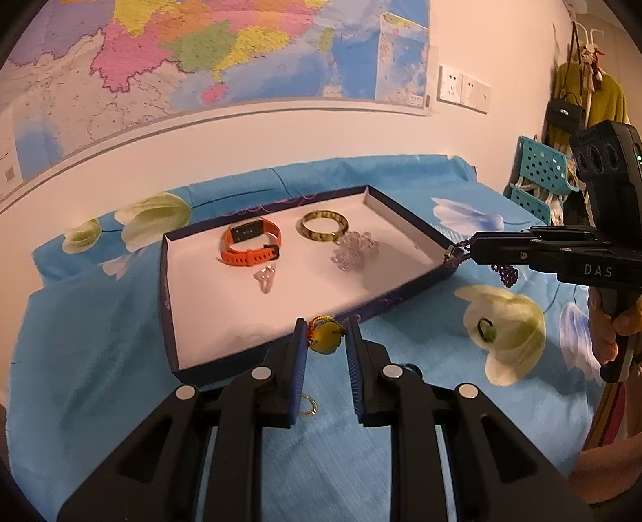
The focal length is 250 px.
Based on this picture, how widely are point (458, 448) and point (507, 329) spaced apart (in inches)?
8.41

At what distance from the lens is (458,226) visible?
0.346m

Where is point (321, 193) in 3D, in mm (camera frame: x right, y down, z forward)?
(0, -92, 337)

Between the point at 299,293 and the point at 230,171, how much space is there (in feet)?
0.774

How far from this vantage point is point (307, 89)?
1.060 ft

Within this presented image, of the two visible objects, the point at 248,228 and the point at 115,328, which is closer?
the point at 115,328

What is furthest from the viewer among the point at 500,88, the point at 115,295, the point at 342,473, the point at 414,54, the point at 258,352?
the point at 500,88

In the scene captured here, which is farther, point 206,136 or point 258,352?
point 206,136

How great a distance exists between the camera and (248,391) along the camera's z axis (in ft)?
0.228

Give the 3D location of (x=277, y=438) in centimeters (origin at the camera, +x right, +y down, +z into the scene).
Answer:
(-2.9, 11.8, 13.4)

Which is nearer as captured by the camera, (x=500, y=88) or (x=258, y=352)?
(x=258, y=352)

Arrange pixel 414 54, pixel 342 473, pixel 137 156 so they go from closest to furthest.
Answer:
pixel 342 473
pixel 137 156
pixel 414 54

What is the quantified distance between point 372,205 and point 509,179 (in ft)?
2.842

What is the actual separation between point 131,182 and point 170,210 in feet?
0.264

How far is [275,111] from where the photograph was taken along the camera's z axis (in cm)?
32.7

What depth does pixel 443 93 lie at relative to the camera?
16.49 inches

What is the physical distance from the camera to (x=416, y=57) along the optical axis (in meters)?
0.347

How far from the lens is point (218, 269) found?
254mm

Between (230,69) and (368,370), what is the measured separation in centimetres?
37.7

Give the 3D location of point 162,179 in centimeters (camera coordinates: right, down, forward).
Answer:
(-23.5, -12.0, 30.2)

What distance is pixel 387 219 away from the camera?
0.346m

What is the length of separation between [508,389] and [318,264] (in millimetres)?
229

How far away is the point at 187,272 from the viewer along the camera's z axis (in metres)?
0.247
